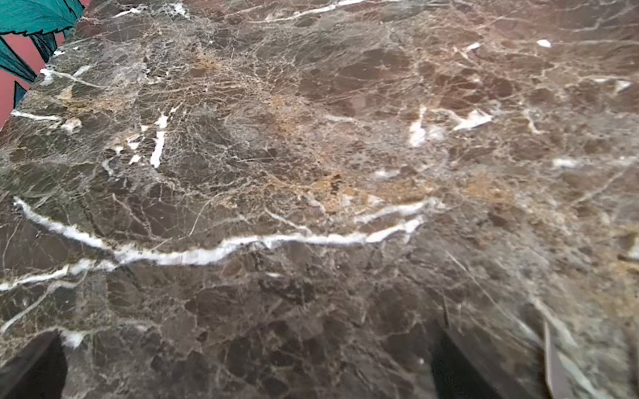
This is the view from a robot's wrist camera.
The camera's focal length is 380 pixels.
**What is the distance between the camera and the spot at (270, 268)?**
It's 18.1 cm away.

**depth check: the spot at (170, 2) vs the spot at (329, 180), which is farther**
I'd go with the spot at (170, 2).

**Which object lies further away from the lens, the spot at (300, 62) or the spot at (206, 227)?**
The more distant is the spot at (300, 62).

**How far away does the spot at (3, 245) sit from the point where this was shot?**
That's 19.0 cm.

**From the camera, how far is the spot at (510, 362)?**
I'd say 16.2 cm.

